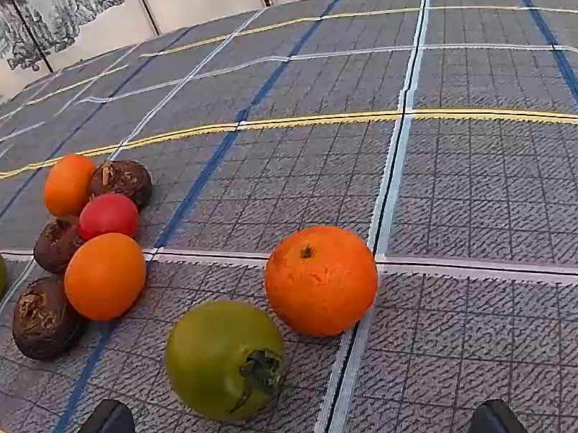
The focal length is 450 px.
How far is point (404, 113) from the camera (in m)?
0.230
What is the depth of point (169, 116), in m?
0.311
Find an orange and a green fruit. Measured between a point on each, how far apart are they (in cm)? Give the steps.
Orange: pixel (323, 270), depth ≈ 13.4 cm
Green fruit: pixel (223, 351), depth ≈ 12.0 cm
Gap in the image plane ≈ 3.6 cm
Depth gap = 13.4 - 12.0 = 1.4 cm
Distance = √(gap in the image plane² + depth gap²) = √(3.6² + 1.4²) = 3.9 cm
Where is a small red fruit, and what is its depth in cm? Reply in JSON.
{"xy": [114, 212], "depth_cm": 20.1}
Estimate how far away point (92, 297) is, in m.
0.164
